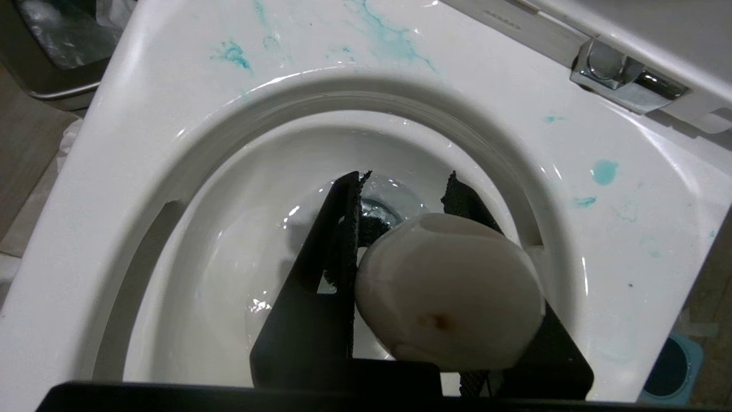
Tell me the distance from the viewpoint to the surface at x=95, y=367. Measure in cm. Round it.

22 centimeters.

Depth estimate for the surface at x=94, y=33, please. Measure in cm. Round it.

38 centimeters.

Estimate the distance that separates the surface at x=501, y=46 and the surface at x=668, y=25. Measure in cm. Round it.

8 centimeters.

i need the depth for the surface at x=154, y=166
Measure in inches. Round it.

8 inches.

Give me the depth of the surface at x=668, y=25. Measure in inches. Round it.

7 inches.

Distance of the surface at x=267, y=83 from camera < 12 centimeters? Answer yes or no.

No.

